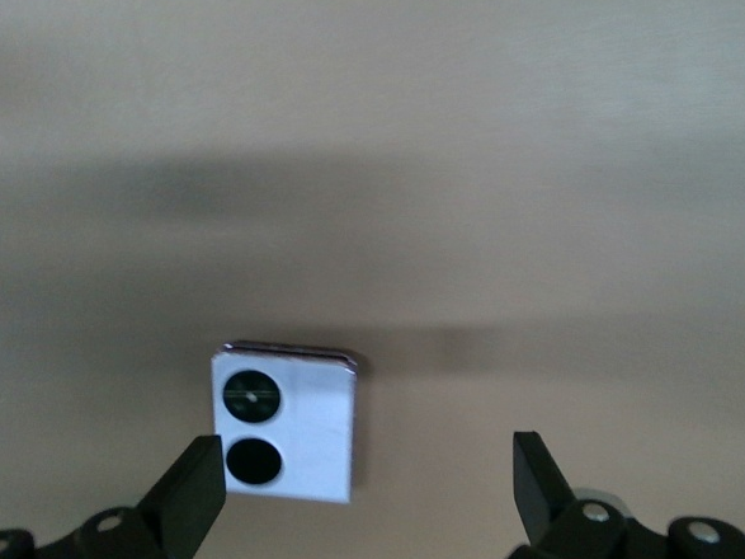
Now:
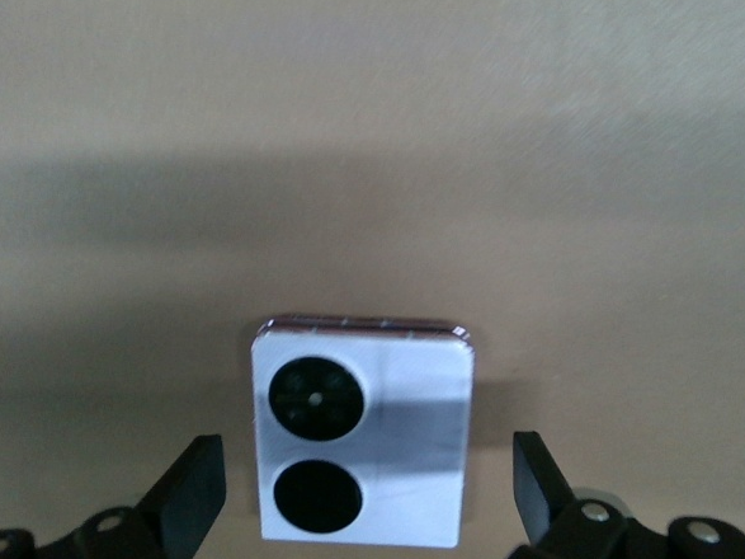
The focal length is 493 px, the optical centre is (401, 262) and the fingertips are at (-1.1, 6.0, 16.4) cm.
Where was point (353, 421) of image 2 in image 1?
[275, 412]
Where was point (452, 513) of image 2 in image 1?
[341, 477]
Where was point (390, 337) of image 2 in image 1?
[302, 359]
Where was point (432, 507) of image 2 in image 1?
[328, 472]
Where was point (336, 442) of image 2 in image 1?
[266, 426]
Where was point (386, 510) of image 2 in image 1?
[298, 472]
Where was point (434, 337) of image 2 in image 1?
[330, 362]
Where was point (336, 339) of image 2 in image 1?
[267, 359]
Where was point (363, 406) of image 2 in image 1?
[281, 403]
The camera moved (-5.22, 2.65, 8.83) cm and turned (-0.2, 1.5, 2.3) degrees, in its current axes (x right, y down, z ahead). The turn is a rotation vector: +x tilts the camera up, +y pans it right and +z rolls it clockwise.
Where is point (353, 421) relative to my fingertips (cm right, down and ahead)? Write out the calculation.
Same point in image 1: (275, 412)
Lens distortion: small
Without the rotation = (275, 412) rotated by (0.2, -1.5, -2.3) degrees = (267, 416)
Shift in x = 267 - 353 = -86 px
Pixels from centre = 267 - 401 = -134 px
Depth = (focal length × move right - pixels from centre × move ahead) / shift = (493 × (-5.22) - (-134) × 8.83) / (-86) = (-2573.46 - (-1183.22)) / (-86) = -1390.24 / (-86) = 16.2 cm
Right of the camera = (x - centre x) × depth / focal length = (353 - 401) × 16.2 / 493 = -1.6 cm
Down from the camera = (y - centre y) × depth / focal length = (421 - 262) × 16.2 / 493 = 5.2 cm
From the fingertips = (right, down, depth) - fingertips = (-1.6, 5.2, 16.2) - (-1.1, 6.0, 16.4) = (-0.5, -0.8, -0.2) cm
If I closed now, would that point be between the fingertips? yes
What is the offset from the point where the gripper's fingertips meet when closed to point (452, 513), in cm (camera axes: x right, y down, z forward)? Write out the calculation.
Same point in image 1: (341, 477)
Lens distortion: small
Without the rotation = (341, 477) rotated by (0.2, -1.5, -2.3) degrees = (337, 478)
Shift in x = 337 - 452 = -115 px
Pixels from centre = 337 - 401 = -64 px
Depth = (focal length × move right - pixels from centre × move ahead) / shift = (493 × (-5.22) - (-64) × 8.83) / (-115) = (-2573.46 - (-565.12)) / (-115) = -2008.34 / (-115) = 17.5 cm
Right of the camera = (x - centre x) × depth / focal length = (452 - 401) × 17.5 / 493 = 1.8 cm
Down from the camera = (y - centre y) × depth / focal length = (513 - 262) × 17.5 / 493 = 8.9 cm
From the fingertips = (right, down, depth) - fingertips = (1.8, 8.9, 17.5) - (-1.1, 6.0, 16.4) = (2.9, 2.9, 1.1) cm
If I closed now, would that point be between the fingertips? no
